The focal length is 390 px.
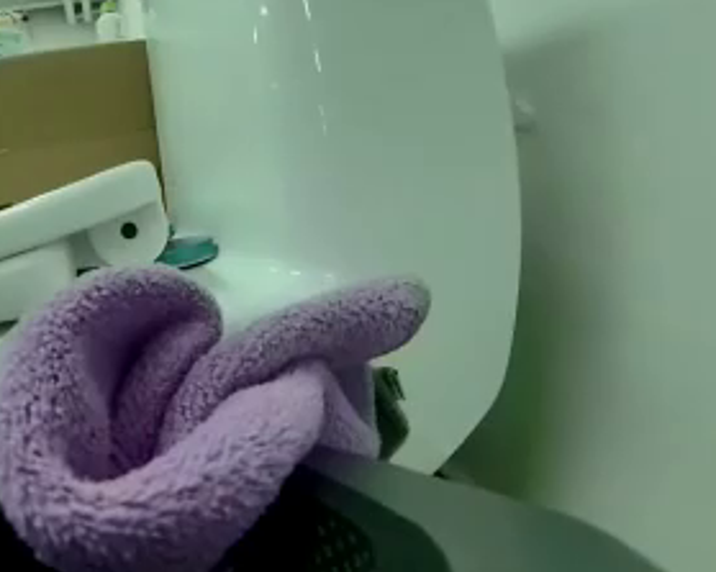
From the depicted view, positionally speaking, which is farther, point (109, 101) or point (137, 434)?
point (109, 101)

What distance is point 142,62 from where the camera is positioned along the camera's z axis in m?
0.396

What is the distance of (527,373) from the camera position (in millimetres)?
362

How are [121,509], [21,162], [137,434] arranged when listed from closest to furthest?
[121,509], [137,434], [21,162]

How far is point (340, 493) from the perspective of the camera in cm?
8.2

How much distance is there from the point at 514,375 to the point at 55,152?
557 millimetres

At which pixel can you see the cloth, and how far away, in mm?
[152,427], 78 mm

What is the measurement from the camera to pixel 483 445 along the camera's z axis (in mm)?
407

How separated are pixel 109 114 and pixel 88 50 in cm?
9.4

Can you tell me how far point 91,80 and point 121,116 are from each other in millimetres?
64

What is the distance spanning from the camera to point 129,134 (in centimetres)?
40.5

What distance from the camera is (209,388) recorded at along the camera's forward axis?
0.082m

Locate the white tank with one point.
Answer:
(306, 37)

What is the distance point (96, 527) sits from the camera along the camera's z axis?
5.0 centimetres

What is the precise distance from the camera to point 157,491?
0.190 ft

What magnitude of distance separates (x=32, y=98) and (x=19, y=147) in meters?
0.067

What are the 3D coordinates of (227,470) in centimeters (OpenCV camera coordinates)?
(-2.1, 3.4, 6.5)

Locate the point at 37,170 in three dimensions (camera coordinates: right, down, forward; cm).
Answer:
(-37.8, -14.2, 34.6)
